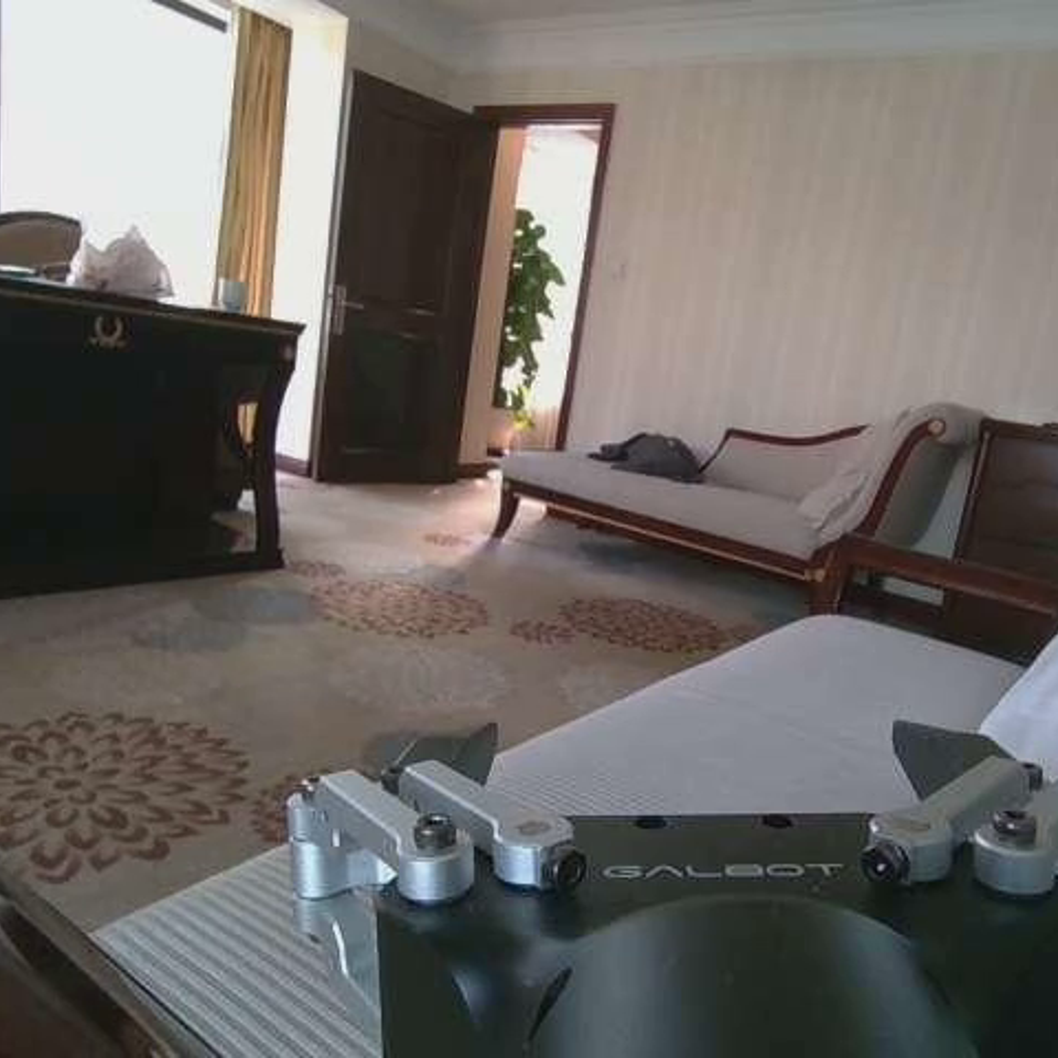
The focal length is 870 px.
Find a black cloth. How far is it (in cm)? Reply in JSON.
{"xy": [649, 452], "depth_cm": 391.0}
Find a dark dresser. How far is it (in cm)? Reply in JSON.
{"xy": [109, 419], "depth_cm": 263.0}
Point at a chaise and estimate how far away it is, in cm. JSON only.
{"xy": [770, 508], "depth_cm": 334.1}
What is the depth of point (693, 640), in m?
2.87
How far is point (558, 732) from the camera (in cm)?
97.1
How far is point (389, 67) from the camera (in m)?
4.32
